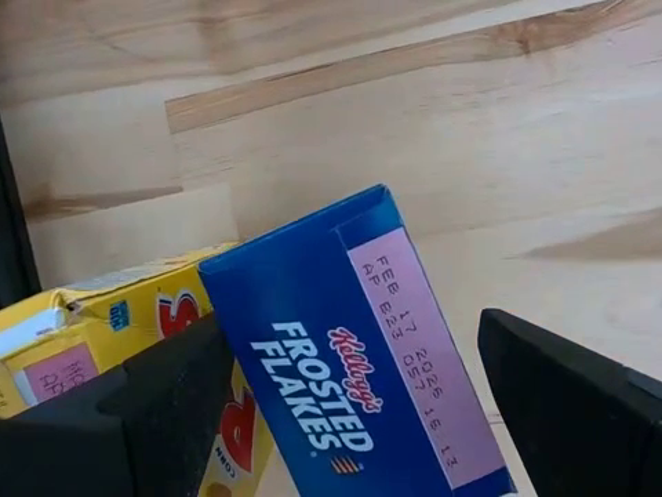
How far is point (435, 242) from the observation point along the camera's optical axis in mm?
216

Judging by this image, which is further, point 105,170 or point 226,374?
point 105,170

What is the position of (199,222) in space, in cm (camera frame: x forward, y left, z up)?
(21.8, 6.5, 1.3)

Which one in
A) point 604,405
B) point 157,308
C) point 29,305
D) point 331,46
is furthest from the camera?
point 331,46

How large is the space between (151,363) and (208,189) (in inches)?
6.06

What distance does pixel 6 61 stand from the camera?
0.704 feet

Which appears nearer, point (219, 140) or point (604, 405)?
point (604, 405)

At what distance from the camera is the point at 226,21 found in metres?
0.211

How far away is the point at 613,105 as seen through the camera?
21.0 centimetres

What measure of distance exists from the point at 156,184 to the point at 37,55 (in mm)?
85

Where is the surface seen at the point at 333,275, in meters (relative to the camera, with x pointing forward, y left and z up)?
(0.095, 0.000, -0.006)

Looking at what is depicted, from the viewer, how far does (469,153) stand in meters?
0.213

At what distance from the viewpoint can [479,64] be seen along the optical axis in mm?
210

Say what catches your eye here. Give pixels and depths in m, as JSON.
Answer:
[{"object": "blue box", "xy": [356, 345], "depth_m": 0.097}]

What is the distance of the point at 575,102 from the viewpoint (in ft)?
0.688

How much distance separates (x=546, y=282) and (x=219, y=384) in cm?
17.8

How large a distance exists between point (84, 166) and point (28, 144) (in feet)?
0.101

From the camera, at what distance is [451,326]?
0.220 meters
